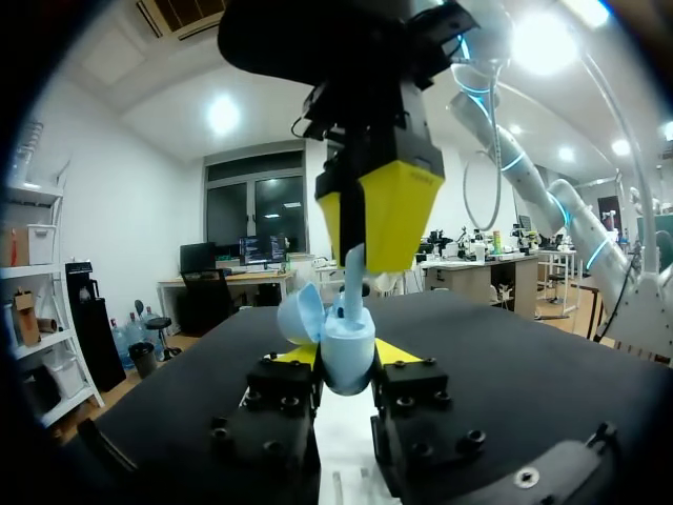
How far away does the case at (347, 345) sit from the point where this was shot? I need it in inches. 3.4 in
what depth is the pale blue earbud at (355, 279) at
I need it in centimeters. 8.7 cm
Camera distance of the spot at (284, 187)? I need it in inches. 112.2 in
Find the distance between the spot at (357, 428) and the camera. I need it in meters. 0.149 m
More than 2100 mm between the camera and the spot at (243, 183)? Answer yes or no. yes
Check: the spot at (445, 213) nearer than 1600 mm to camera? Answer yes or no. no
